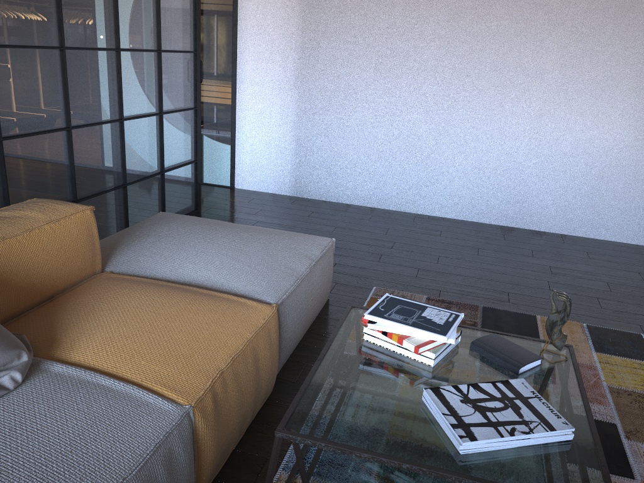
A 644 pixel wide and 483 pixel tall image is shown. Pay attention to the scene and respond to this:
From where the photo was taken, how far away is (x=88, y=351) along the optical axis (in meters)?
1.60

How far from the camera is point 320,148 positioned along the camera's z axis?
4838mm

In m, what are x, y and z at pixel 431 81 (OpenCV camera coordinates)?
(0.86, -1.30, 4.42)

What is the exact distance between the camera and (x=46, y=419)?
130cm

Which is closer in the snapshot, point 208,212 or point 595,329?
point 595,329

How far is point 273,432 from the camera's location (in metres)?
1.95

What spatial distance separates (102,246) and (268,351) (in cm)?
105

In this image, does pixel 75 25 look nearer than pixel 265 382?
No

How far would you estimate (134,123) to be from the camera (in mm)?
3277

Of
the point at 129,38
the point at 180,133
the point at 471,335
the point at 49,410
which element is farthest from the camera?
the point at 180,133

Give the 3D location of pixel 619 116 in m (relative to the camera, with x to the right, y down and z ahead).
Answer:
(2.20, -0.96, 4.13)

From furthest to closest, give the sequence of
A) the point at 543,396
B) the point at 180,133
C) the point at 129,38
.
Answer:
1. the point at 180,133
2. the point at 129,38
3. the point at 543,396

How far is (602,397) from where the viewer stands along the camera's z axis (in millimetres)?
2276

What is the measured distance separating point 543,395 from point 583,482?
0.33 meters

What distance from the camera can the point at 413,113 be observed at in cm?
454

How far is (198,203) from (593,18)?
3.16 m

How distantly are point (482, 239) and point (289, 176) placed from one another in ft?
5.89

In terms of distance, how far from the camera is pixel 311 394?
1.48m

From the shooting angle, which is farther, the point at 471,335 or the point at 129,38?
the point at 129,38

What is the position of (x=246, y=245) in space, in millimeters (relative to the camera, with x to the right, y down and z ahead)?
(-347, 2, 2555)

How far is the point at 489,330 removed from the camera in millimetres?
1893

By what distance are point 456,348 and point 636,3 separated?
342cm

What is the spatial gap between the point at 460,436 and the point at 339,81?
3779mm
